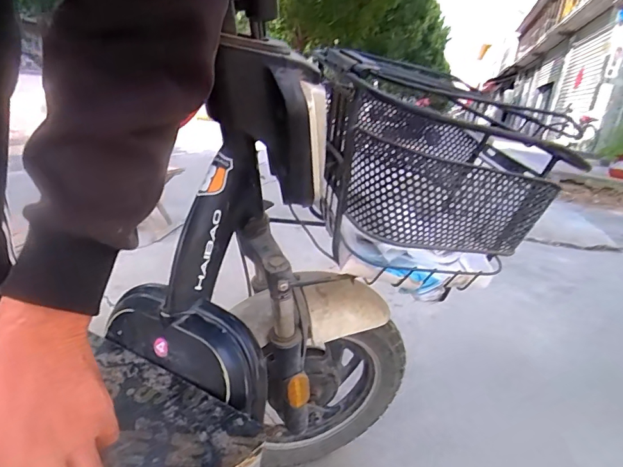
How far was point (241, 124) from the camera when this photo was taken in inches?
18.49

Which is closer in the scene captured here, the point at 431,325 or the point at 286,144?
the point at 286,144

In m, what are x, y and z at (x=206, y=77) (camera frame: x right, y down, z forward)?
(-0.079, -0.117, 0.332)

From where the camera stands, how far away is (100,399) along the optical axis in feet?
1.072

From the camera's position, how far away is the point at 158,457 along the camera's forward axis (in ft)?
1.205

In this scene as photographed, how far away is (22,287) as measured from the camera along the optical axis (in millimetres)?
301

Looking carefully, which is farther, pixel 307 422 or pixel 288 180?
pixel 307 422

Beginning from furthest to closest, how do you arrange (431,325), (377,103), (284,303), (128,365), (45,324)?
(431,325)
(284,303)
(128,365)
(377,103)
(45,324)

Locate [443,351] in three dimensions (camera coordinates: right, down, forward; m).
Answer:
(0.410, 0.364, 1.371)

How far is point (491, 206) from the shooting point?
482 mm

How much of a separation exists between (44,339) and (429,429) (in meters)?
0.881

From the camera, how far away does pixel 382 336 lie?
2.390ft

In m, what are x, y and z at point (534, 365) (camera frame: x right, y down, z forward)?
(0.670, 0.395, 1.328)

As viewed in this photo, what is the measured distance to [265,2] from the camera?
403 mm

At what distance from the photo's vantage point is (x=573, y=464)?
91.0 cm

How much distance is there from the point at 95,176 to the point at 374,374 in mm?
606

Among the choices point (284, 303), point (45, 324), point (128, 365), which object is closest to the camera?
point (45, 324)

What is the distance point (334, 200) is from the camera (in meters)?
0.567

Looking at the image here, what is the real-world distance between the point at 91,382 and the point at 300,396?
361 millimetres

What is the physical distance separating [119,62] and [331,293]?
1.392ft

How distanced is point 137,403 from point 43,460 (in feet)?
0.449

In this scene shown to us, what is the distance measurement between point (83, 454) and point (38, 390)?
0.053 metres

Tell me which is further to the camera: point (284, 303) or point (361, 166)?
point (284, 303)
